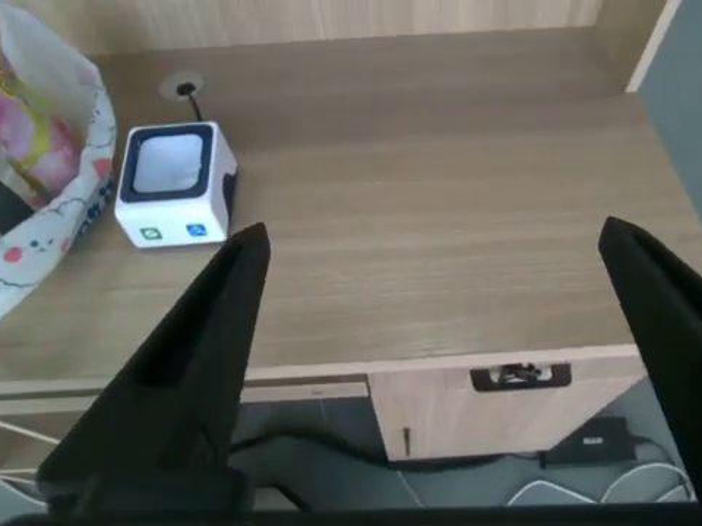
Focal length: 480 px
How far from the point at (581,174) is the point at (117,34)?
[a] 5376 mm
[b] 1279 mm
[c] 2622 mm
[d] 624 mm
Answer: [d] 624 mm
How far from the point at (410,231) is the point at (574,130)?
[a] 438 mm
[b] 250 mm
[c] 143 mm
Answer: [b] 250 mm
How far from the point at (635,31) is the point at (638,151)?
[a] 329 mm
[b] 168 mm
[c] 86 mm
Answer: [b] 168 mm
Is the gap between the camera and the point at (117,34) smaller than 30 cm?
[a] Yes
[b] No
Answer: [b] No
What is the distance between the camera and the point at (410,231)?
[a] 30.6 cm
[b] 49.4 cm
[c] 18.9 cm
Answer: [b] 49.4 cm
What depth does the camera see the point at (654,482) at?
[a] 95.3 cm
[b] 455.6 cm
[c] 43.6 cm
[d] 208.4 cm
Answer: [a] 95.3 cm
